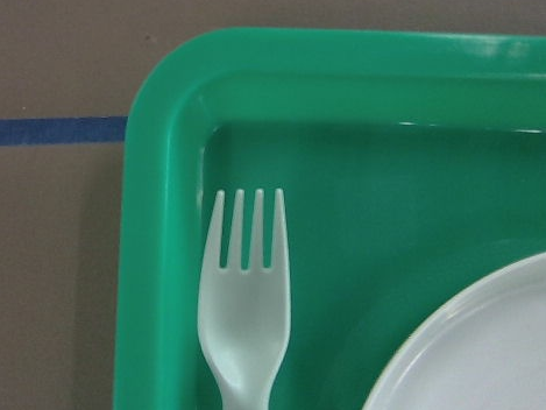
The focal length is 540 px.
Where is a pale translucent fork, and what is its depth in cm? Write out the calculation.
Pixel: (243, 303)
Opposite edges: (198, 320), (290, 320)
Size in pixels = 290 - 198 = 92 px
Actual size ≈ 2.7 cm
Distance = focal length * actual size / size in pixels = 540 * 2.7 / 92 = 15.8 cm
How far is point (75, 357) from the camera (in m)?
0.205
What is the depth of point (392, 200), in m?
0.195
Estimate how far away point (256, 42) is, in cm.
17.0
